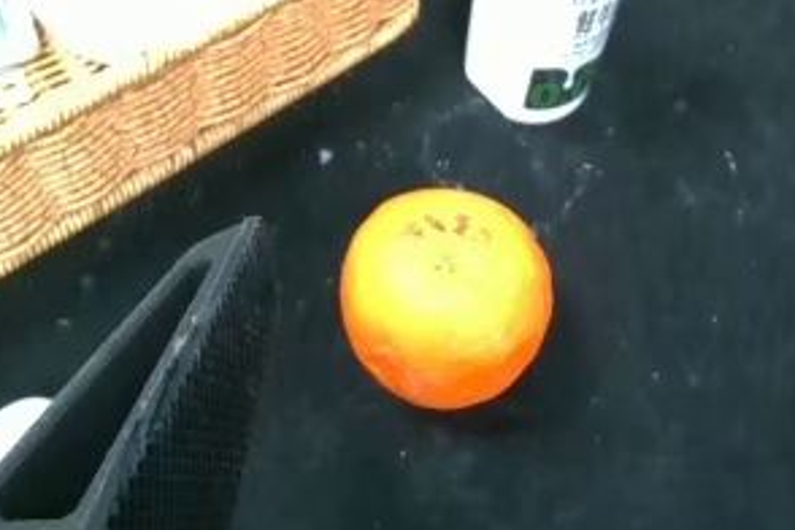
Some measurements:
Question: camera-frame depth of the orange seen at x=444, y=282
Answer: 0.272 metres

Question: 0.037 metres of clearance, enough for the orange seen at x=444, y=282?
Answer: no

